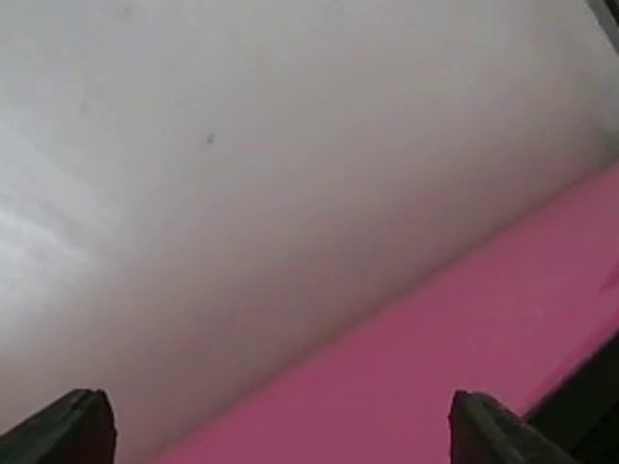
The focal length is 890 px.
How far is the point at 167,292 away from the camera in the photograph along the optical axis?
0.231 m

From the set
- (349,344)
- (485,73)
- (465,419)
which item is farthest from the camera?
(485,73)

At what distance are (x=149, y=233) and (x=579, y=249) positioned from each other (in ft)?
0.426

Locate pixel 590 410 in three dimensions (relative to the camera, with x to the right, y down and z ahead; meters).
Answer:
(0.052, 0.033, 0.162)

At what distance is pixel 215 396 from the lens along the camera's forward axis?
0.243 meters

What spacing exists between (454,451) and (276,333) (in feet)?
0.409

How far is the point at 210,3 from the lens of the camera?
23.9 centimetres

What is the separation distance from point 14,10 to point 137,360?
0.287ft

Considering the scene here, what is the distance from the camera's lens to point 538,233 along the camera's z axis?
1.012ft

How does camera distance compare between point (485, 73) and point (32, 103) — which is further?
point (485, 73)

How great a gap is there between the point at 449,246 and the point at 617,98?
138 mm

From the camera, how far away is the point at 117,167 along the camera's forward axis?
221 mm

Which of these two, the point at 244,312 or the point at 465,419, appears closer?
the point at 465,419

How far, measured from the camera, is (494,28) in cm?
33.0

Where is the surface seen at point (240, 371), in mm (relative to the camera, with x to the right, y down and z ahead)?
(-20, 40, 249)

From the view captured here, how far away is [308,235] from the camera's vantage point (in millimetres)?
266

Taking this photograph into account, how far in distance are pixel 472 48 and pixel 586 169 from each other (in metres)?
0.094

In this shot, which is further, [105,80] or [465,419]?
[105,80]

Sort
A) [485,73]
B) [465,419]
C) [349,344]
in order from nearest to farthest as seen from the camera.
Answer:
1. [465,419]
2. [349,344]
3. [485,73]

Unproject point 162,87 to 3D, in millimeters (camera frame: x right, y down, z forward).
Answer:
(-37, -36, 230)

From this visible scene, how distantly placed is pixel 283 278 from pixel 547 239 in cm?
9.2

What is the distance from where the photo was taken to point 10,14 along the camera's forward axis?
7.98 inches

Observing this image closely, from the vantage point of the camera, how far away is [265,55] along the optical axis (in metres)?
0.253
